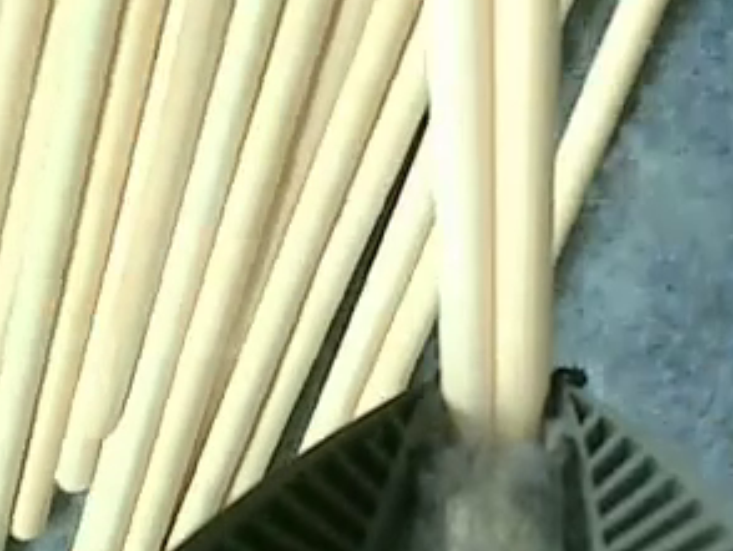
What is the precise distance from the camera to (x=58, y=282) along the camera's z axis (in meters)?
0.169

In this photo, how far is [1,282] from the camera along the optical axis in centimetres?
17.2

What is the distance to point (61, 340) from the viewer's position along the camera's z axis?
17.4 centimetres

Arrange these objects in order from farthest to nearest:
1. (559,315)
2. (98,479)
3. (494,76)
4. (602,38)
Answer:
(98,479)
(559,315)
(602,38)
(494,76)

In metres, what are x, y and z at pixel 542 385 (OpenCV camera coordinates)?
(0.019, 0.012, 0.124)

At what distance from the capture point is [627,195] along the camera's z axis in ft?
0.499

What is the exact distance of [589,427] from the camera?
12.0 centimetres

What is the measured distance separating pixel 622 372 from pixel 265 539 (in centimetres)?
7.5

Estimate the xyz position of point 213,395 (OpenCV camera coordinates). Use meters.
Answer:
(-0.023, 0.018, 0.174)

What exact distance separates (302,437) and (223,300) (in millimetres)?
27

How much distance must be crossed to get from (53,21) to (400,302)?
0.059 m

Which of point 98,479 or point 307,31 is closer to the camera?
point 307,31

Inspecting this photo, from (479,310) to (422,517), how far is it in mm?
24

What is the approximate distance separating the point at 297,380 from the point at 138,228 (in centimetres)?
3.3

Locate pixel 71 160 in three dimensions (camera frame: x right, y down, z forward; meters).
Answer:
(-0.039, -0.016, 0.157)

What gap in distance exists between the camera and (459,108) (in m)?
0.107

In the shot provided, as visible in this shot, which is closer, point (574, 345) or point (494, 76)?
point (494, 76)

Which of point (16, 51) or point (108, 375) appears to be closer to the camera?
point (16, 51)

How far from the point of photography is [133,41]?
5.89 inches

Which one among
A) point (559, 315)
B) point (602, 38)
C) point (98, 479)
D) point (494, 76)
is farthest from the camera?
point (98, 479)

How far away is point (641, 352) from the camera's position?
6.40 inches

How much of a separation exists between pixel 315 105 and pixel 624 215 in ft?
0.148

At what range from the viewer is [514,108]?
0.350ft
